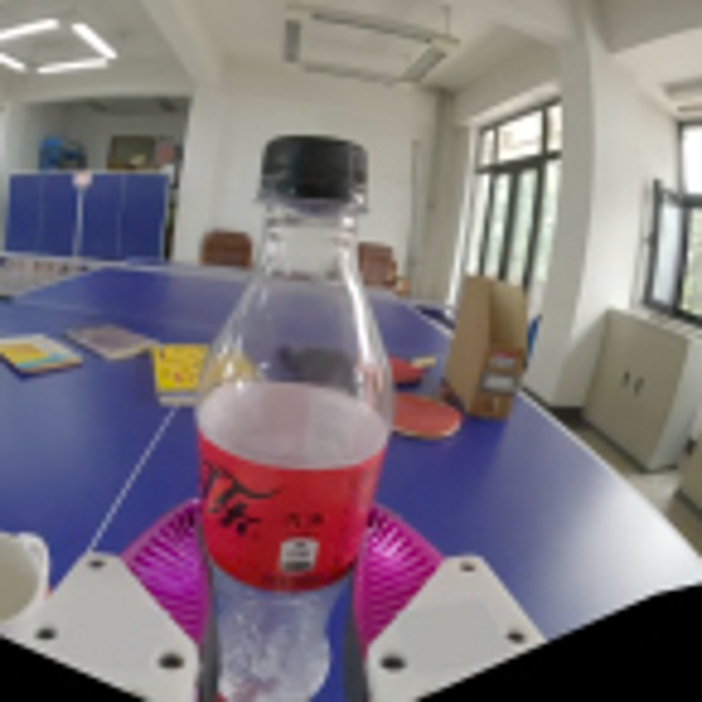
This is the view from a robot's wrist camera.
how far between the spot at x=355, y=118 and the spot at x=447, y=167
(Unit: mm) 1651 millimetres
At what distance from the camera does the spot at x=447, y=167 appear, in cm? 625 centimetres
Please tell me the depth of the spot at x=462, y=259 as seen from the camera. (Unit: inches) 237 inches
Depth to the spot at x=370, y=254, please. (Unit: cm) 610 centimetres
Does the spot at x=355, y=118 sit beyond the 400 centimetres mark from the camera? Yes
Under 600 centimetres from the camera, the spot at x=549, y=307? Yes
